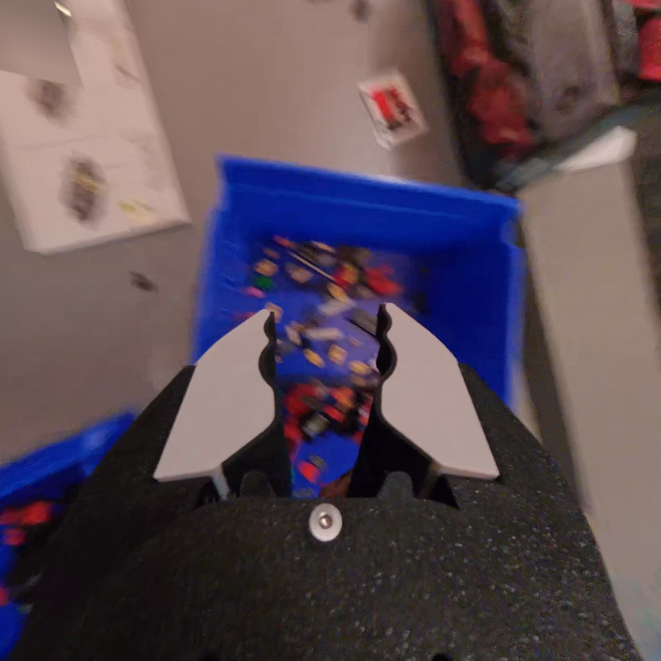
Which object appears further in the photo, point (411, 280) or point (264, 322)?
point (411, 280)

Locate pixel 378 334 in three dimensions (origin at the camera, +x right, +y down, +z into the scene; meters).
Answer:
(0.022, 0.002, 0.130)

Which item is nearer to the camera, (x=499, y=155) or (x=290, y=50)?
(x=499, y=155)

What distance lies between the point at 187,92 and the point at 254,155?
0.082 meters

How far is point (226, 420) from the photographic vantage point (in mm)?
73

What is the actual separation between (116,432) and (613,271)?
0.533 meters

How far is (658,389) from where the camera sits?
0.343 metres

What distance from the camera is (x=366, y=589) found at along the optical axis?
0.042 meters

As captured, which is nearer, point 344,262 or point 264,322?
point 264,322

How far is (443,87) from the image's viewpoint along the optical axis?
0.982ft

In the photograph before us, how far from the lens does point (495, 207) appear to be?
0.200 meters

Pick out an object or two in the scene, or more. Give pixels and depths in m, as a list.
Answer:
- booklet (89, 143): 0.248 m

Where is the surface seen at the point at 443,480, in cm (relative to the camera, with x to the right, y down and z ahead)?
(2.5, 3.3, 6.1)

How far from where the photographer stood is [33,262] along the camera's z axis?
24.2cm

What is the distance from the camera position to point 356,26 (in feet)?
0.941

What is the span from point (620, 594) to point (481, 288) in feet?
1.445

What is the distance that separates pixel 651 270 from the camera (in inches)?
47.71

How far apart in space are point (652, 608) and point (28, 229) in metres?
0.804
